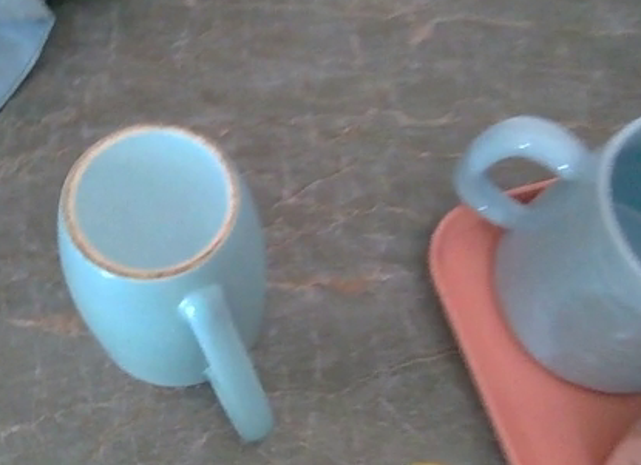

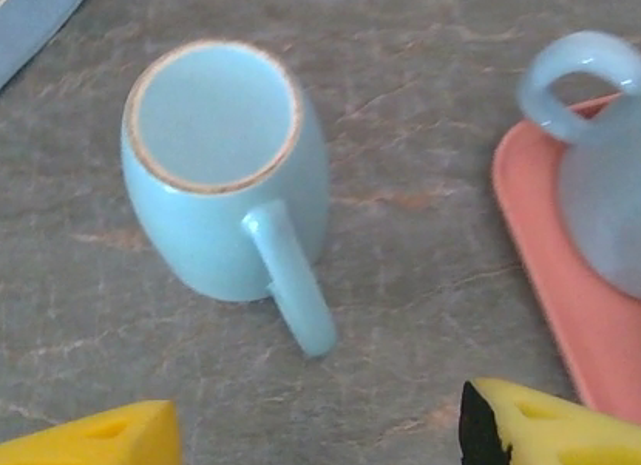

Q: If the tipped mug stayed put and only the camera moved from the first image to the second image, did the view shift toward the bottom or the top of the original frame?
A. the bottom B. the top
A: A
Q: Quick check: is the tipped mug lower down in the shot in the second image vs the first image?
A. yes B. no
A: B
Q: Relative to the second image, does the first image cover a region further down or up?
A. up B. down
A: A
